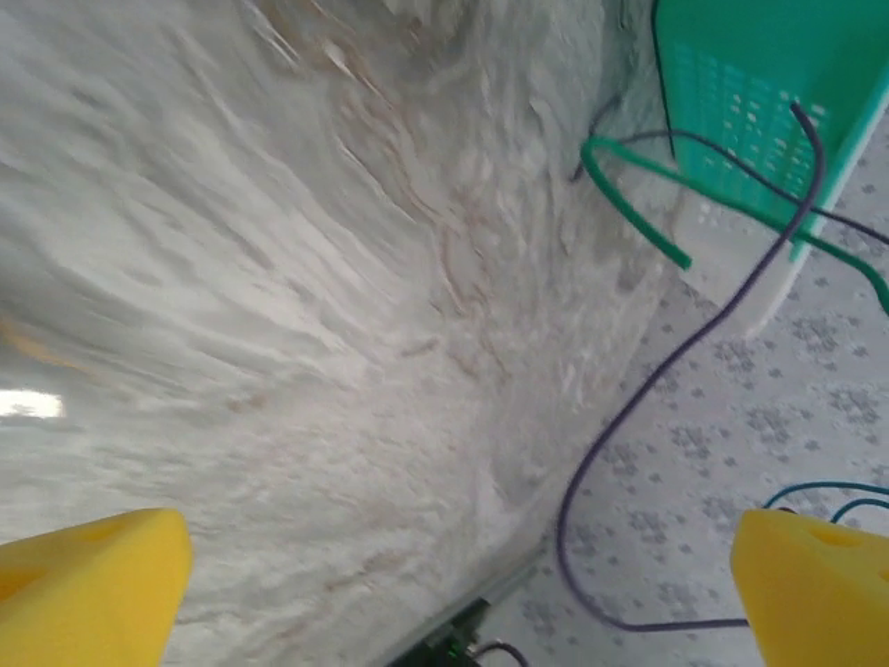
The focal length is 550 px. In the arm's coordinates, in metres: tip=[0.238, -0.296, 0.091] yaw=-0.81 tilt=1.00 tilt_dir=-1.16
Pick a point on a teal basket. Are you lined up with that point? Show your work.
Teal basket: at (736, 61)
Where the gripper would land if lowered straight down: (183, 360)
Gap right in the image ~ 0.247 m
Gap up in the image ~ 0.015 m
Image right, in the arm's axes = (cos(yaw), sin(yaw)) = (cos(-0.81), sin(-0.81)) = (0.689, -0.724)
Image up, in the arm's axes = (-sin(yaw), cos(yaw)) = (0.724, 0.689)
Move = gap right * image right + gap up * image up = 0.247 * (0.689, -0.724) + 0.015 * (0.724, 0.689) = (0.181, -0.168) m
New position = tip + move = (0.238, -0.296) + (0.181, -0.168) = (0.419, -0.464) m
Distance to move = sqrt(0.181**2 + (-0.168)**2) = 0.247 m
Lined up (within 0.02 m)? 0.247 >= 0.02, so no
